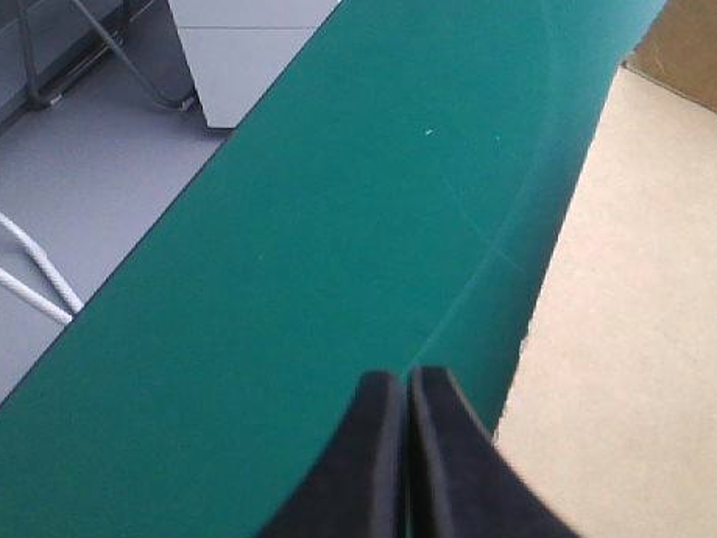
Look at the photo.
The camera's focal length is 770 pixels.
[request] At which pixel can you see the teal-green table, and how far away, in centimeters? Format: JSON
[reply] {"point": [295, 200], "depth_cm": 44}
